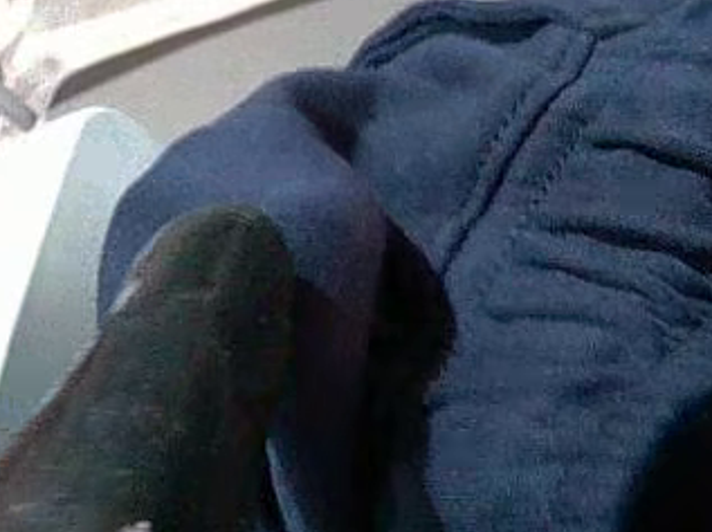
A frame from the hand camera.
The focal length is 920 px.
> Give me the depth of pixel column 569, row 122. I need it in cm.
about 12.2 centimetres
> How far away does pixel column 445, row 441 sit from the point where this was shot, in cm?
about 10.4 centimetres
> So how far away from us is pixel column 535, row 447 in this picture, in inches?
about 3.8 inches
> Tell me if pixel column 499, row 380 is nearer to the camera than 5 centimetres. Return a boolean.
false
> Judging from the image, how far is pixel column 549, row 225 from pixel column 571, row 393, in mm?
about 25 millimetres
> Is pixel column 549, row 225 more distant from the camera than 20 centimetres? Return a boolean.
false
